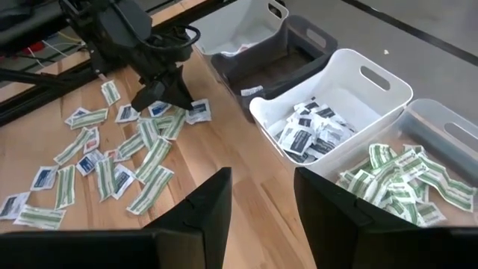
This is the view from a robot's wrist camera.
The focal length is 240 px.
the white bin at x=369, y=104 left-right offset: Right: 19.8 centimetres
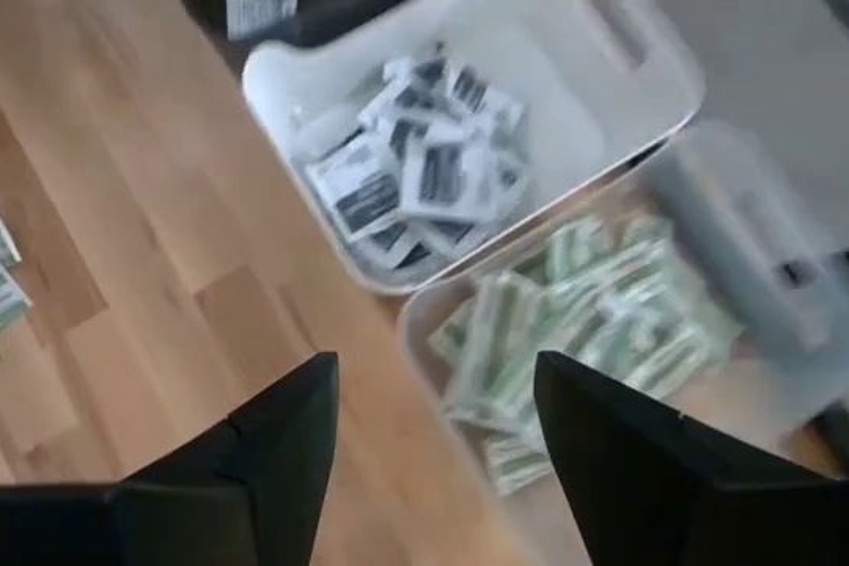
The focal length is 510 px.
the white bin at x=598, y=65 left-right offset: Right: 10.6 centimetres
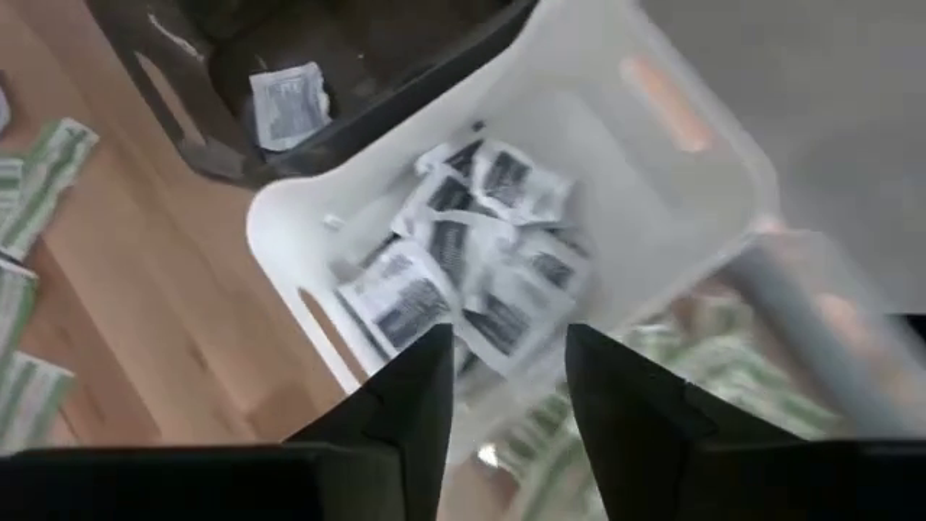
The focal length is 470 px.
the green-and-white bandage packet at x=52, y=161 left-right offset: Left: 26.7 centimetres
